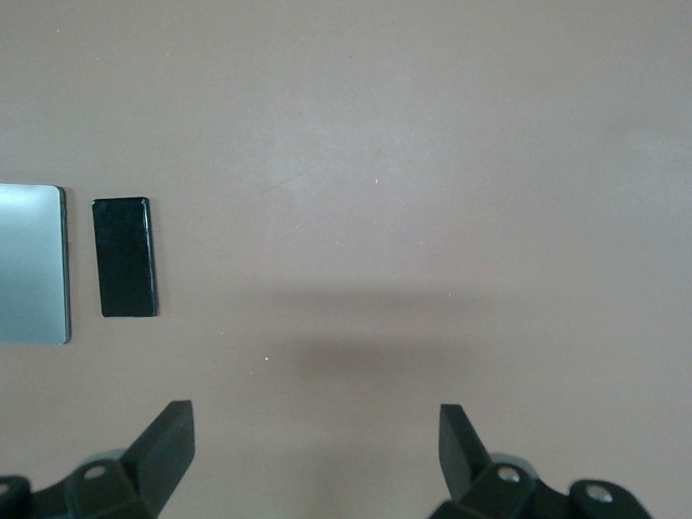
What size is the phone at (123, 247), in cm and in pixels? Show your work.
Actual span ≈ 15.6 cm
Edges: (120, 198), (129, 316)
Span in the image = sqrt((129 - 120)^2 + (316 - 198)^2) = 118 px
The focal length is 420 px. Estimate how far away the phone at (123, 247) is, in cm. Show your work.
Depth = focal length * actual span / span in the image = 420 * 15.6 / 118 = 55.5 cm
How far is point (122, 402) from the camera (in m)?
0.58
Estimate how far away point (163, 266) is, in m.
0.56
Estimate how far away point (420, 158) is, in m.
0.54
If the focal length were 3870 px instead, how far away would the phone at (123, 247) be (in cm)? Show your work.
Depth = focal length * actual span / span in the image = 3870 * 15.6 / 118 = 511.6 cm
